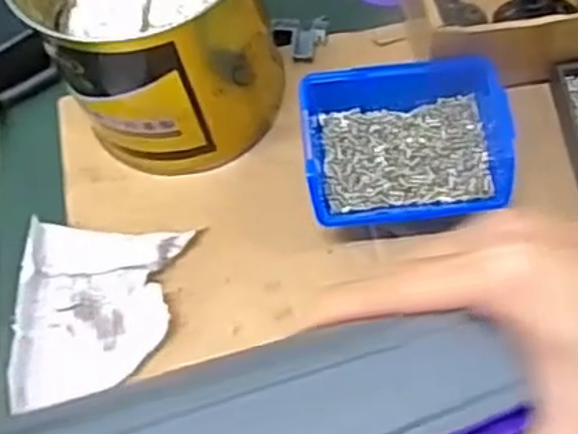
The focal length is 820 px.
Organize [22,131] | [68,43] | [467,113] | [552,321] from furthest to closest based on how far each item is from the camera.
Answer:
[22,131]
[467,113]
[68,43]
[552,321]

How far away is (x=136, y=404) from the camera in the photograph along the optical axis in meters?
0.24

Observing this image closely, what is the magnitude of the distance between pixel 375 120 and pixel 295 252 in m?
0.09

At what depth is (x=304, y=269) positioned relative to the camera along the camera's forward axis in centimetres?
45.0

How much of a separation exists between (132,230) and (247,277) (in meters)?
0.07

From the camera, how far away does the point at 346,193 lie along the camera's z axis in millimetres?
450

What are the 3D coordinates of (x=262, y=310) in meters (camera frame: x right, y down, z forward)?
(-0.013, 0.048, 0.438)

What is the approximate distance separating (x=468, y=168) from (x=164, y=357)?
18.7cm

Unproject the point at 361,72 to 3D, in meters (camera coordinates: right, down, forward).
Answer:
(0.040, -0.080, 0.449)

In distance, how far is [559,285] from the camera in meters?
0.25

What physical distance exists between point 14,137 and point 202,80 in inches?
5.53

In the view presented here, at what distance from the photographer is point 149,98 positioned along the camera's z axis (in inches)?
17.01

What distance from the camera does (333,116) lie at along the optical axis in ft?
1.53

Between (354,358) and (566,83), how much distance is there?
271mm

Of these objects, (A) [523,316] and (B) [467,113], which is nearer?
(A) [523,316]

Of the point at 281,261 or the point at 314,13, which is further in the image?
the point at 314,13

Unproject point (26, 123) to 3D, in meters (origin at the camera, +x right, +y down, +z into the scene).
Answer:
(-0.155, -0.057, 0.506)

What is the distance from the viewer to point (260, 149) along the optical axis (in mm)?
484

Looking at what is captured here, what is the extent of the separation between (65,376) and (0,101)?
17.8 cm

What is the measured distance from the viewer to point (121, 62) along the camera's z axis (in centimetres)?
42.4

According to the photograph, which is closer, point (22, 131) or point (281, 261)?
point (281, 261)

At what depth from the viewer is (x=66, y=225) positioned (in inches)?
18.47

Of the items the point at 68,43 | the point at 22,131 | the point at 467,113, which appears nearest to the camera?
the point at 68,43
